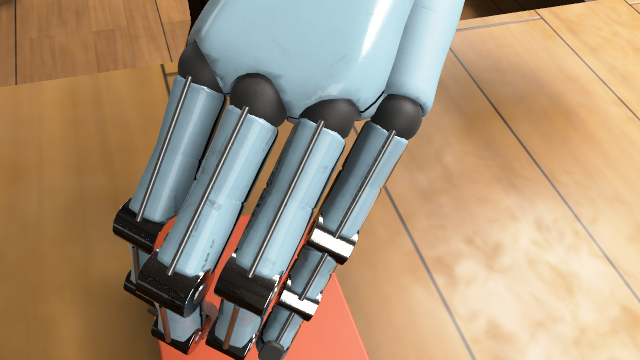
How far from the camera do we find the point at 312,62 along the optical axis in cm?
12.6

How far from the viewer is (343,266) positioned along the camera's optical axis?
29.3 cm

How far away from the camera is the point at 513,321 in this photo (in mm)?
286

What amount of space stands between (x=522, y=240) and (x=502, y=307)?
59 mm

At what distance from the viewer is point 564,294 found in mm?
302

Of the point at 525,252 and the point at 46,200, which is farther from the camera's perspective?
the point at 525,252

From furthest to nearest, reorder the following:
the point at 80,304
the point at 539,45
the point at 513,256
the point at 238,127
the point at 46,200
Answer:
1. the point at 539,45
2. the point at 513,256
3. the point at 46,200
4. the point at 80,304
5. the point at 238,127

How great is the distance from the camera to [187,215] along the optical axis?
13.1 cm

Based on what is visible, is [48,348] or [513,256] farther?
[513,256]

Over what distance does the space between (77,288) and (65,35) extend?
1845mm

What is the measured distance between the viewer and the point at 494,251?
1.029 feet

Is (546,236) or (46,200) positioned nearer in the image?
(46,200)

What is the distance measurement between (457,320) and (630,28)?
44.4cm

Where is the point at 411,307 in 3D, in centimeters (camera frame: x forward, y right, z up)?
(28.3, 6.1, -8.5)

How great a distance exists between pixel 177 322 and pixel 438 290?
0.197 meters

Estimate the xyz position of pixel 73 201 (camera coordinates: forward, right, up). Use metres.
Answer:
(0.294, -0.171, -0.015)

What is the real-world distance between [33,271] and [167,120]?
0.196m

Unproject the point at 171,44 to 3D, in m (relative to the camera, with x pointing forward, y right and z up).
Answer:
(1.787, -0.624, 0.569)

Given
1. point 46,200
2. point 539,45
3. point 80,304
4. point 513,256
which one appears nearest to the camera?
point 80,304

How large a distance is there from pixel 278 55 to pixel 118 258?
0.688 ft

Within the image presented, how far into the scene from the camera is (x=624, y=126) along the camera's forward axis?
0.406 meters

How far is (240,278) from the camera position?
0.128 metres

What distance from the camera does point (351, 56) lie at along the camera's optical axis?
0.415 ft
